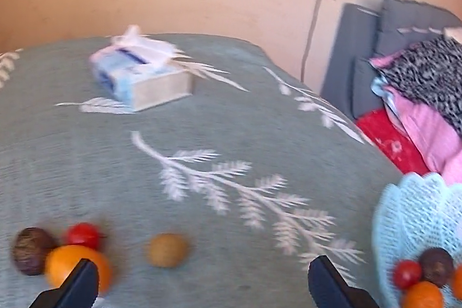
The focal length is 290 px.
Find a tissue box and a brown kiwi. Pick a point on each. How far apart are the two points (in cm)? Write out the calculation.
Tissue box: at (141, 77), depth ≈ 32.7 cm
Brown kiwi: at (166, 250), depth ≈ 19.9 cm
Offset in the image plane ≈ 18.0 cm
Depth offset = 32.7 - 19.9 = 12.8 cm
Straight-line distance = √(offset in the image plane² + depth offset²) = √(18.0² + 12.8²) = 22.1 cm
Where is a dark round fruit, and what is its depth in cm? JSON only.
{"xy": [30, 250], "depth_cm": 17.8}
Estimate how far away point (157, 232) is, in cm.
23.1
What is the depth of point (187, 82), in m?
0.377
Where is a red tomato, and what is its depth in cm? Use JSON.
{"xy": [85, 235], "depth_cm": 19.6}
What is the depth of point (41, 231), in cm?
19.5
